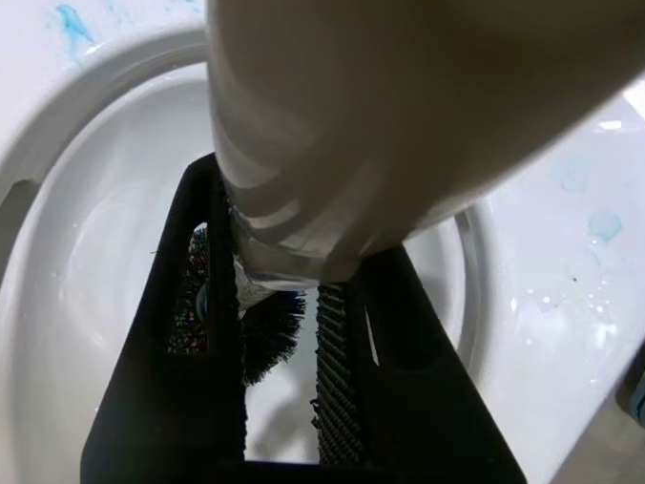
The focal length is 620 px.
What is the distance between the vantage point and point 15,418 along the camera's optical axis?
1.272 feet

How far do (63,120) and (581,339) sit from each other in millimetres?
293

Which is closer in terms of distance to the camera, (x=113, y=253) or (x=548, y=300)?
(x=548, y=300)

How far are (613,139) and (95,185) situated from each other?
304 millimetres

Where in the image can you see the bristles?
(272, 329)

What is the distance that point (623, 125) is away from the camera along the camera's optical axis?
0.311 meters

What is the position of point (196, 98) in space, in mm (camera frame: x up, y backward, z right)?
(93, -390, -82)

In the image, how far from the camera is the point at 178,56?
0.341 meters

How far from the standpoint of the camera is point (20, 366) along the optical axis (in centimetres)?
39.2

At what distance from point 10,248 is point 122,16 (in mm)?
164

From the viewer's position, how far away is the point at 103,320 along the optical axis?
44.6 centimetres

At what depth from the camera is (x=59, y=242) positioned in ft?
1.323

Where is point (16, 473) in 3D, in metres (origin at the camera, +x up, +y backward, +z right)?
(-0.153, -0.385, -0.200)

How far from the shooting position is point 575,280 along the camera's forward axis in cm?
31.7

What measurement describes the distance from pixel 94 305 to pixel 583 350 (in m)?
0.312

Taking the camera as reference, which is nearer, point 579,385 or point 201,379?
point 201,379

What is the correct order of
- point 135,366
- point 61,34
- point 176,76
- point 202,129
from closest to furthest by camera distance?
point 135,366
point 61,34
point 176,76
point 202,129

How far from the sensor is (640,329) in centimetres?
32.0
